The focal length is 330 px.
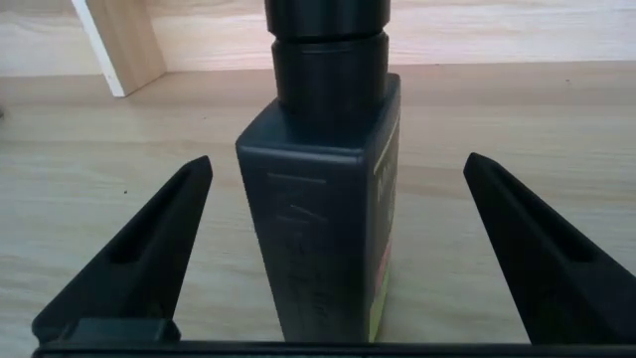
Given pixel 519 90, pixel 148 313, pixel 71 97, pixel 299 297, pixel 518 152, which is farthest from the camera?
pixel 71 97

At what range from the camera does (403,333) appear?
139mm

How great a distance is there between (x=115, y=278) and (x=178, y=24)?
1.524ft

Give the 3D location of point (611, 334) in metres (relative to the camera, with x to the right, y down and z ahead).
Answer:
(0.055, 0.029, 0.060)

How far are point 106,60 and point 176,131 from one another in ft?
0.59

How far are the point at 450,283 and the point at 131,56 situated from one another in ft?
1.55

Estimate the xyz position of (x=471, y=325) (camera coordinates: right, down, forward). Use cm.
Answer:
(6.7, 6.4, 14.0)

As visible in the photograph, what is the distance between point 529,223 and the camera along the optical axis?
0.09m

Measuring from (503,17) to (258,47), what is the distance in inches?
11.71

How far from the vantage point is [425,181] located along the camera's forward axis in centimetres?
22.5

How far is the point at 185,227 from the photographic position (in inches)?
3.76

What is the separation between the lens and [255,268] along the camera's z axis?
17.5 centimetres

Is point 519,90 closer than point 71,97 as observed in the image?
Yes

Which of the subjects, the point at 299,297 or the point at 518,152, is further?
the point at 518,152

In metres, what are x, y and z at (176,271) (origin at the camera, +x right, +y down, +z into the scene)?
(-0.038, 0.026, 0.088)

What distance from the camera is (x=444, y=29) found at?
1.250 ft

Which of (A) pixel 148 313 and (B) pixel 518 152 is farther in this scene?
(B) pixel 518 152

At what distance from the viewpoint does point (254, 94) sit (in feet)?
1.25

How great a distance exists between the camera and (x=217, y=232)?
20.0cm

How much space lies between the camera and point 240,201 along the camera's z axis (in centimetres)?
22.3

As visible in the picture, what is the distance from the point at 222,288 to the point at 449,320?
0.359 ft

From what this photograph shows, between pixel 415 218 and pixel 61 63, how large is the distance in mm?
618

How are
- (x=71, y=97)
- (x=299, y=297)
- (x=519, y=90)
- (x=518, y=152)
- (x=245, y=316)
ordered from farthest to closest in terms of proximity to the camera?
(x=71, y=97) > (x=519, y=90) > (x=518, y=152) > (x=245, y=316) > (x=299, y=297)
